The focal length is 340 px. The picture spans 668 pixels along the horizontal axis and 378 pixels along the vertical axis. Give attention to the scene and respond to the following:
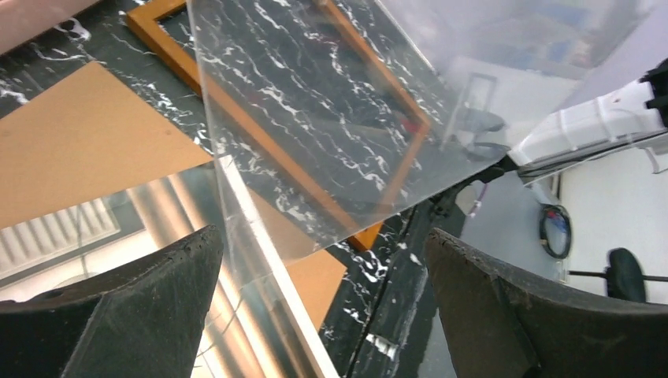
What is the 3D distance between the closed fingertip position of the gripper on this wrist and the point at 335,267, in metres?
0.348

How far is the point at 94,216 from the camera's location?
332mm

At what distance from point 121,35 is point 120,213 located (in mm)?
216

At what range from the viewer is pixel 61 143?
0.333m

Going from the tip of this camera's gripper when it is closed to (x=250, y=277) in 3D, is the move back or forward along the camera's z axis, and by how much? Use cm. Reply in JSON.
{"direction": "forward", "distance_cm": 26.1}

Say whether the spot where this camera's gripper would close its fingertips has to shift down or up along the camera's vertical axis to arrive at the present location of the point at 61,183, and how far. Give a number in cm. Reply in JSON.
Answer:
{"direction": "up", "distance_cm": 2.7}

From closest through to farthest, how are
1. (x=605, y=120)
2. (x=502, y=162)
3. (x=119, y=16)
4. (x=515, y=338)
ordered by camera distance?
(x=515, y=338)
(x=119, y=16)
(x=605, y=120)
(x=502, y=162)

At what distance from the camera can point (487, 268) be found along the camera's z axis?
0.095 meters

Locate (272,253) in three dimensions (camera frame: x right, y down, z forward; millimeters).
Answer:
(-71, 79, 437)

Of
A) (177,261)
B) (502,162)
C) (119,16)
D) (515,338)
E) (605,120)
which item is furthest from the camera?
(502,162)

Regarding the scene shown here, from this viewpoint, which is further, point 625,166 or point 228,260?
point 625,166

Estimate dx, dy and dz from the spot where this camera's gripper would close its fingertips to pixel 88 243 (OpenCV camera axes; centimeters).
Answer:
(-22.8, 3.2, 17.5)

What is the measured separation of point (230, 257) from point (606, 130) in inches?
22.09

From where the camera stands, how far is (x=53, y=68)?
0.349 meters

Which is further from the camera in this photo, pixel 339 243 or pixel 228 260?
pixel 339 243

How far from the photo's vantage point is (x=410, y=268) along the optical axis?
0.581 meters

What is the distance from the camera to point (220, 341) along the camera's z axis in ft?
1.219

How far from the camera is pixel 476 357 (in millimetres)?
99

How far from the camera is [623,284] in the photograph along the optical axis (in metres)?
1.692

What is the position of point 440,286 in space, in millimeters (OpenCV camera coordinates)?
(43, 36, 129)

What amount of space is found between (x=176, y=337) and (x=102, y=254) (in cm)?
28.2

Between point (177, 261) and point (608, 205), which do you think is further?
point (608, 205)

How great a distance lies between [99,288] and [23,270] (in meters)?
0.302

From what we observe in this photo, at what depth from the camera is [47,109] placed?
334mm

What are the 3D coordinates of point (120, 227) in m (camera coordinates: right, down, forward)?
(-0.210, 0.036, 0.344)

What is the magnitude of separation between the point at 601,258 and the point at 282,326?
2.754m

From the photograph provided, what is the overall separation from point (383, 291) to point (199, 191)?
31.6 cm
